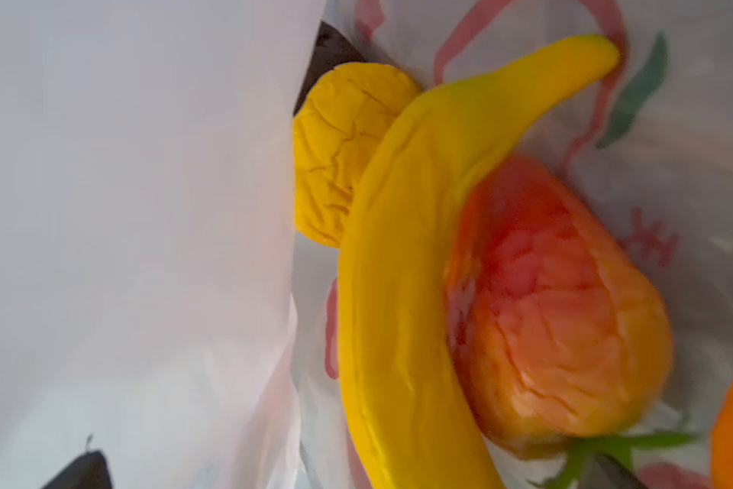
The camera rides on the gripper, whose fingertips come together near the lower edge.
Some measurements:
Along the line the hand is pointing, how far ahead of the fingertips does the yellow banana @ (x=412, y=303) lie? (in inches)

Around 1 in.

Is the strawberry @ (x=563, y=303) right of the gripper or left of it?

Right.

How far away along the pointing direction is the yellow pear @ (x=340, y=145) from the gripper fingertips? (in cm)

Around 9 cm.

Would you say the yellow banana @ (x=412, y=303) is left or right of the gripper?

Right.

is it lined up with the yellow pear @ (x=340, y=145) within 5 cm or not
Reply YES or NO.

YES.

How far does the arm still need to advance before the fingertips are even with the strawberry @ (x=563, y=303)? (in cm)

Around 3 cm.

